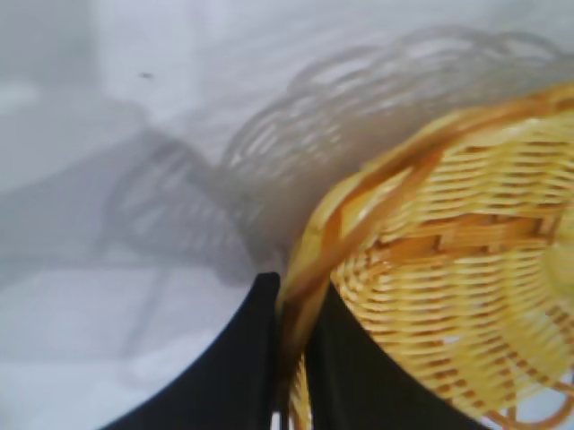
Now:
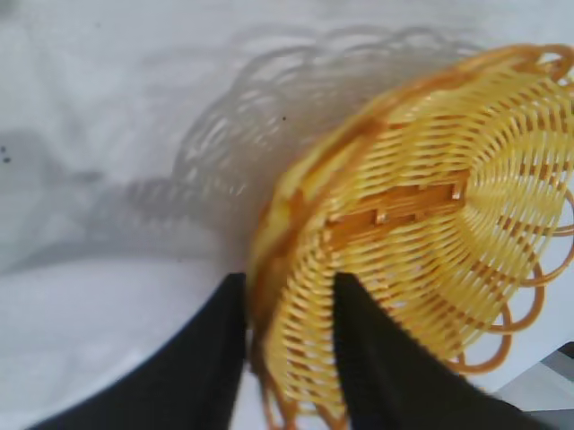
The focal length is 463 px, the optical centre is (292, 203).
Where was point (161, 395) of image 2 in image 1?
on the gripper
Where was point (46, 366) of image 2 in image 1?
out of view
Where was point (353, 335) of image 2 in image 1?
on the gripper
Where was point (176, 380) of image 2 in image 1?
on the gripper
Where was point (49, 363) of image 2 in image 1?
out of view
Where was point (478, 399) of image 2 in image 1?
on the gripper
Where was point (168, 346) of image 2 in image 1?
on the gripper
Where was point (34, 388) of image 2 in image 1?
out of view
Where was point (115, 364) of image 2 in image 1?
out of view
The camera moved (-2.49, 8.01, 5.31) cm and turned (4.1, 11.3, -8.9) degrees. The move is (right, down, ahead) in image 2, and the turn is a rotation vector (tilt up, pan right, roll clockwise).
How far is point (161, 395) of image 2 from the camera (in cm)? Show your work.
In image 1: it moves with the camera, so can't triangulate
Depth ≈ 6.9 cm
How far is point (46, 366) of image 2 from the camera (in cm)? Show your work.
In image 1: out of view, so can't triangulate
Depth ≈ 15.7 cm
